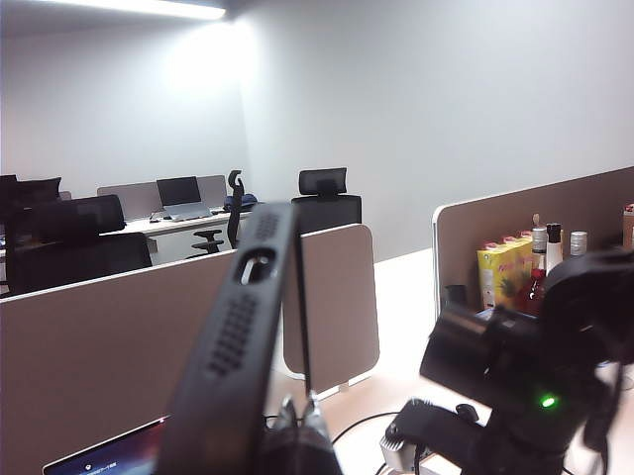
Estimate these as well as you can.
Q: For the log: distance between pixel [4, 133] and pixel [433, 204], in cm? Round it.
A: Approximately 379cm
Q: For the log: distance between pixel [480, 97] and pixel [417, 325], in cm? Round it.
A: Approximately 175cm
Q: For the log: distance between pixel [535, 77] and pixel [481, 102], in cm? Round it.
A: Approximately 32cm
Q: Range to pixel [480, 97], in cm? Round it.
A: Approximately 253cm
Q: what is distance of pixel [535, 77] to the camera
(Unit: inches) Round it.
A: Approximately 89in
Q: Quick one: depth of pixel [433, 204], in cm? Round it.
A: Approximately 296cm
